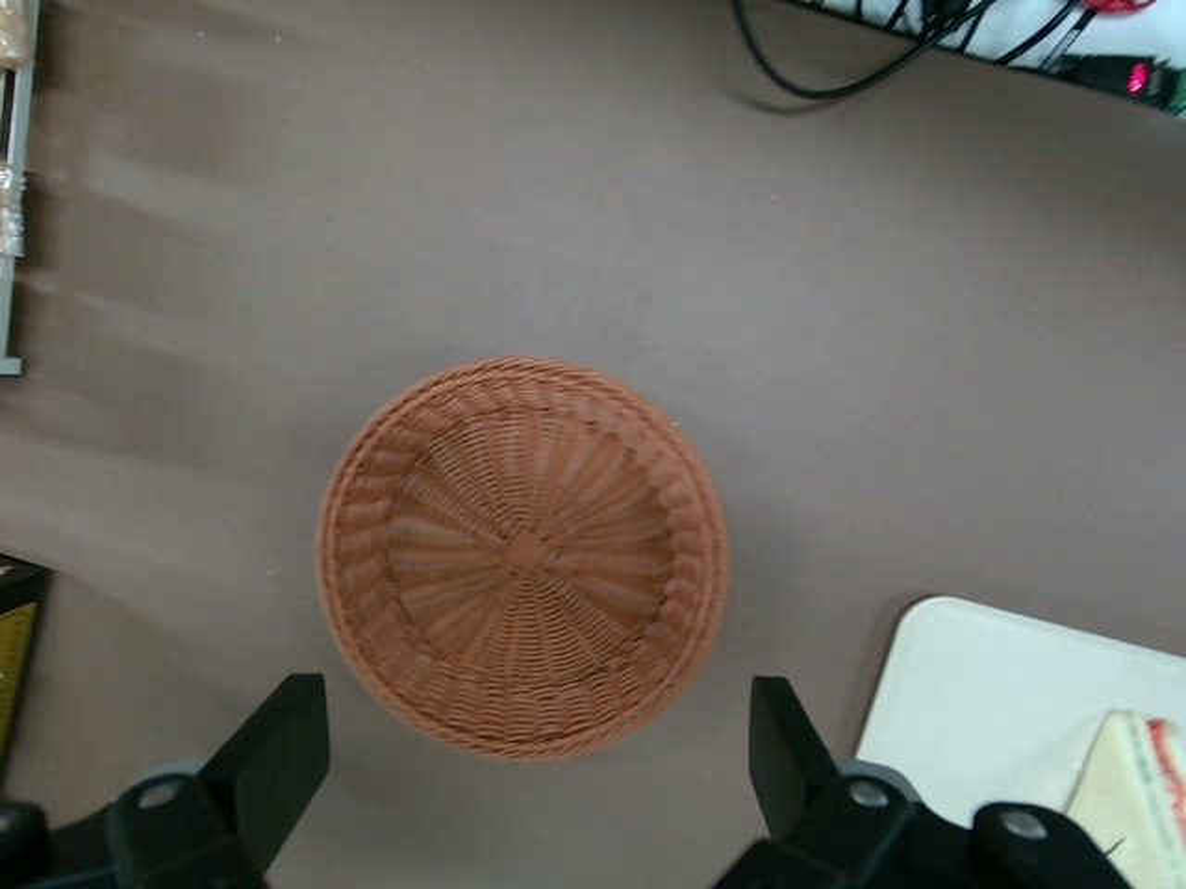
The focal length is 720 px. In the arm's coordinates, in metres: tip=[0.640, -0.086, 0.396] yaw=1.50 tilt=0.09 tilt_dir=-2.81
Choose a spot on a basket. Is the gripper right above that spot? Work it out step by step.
Basket: pixel (525, 547)
Spot straight below the gripper: (598, 483)
Gap right in the picture ≈ -0.057 m
Gap up in the picture ≈ -0.049 m
Picture right, in the arm's axes = (cos(yaw), sin(yaw)) = (cos(1.50), sin(1.50)) = (0.071, 0.997)
Picture up, in the arm's axes = (-sin(yaw), cos(yaw)) = (-0.997, 0.071)
Move = gap right · picture right + gap up · picture up = -0.057 · (0.071, 0.997) + (-0.049) · (-0.997, 0.071) = (0.045, -0.060) m
Goal = tip + move = (0.640, -0.086) + (0.045, -0.060) = (0.685, -0.146) m
Length of the move = √(0.045² + (-0.060)²) = 0.075 m
Lined up (within 0.02 m)? 0.075 ≥ 0.02, so no
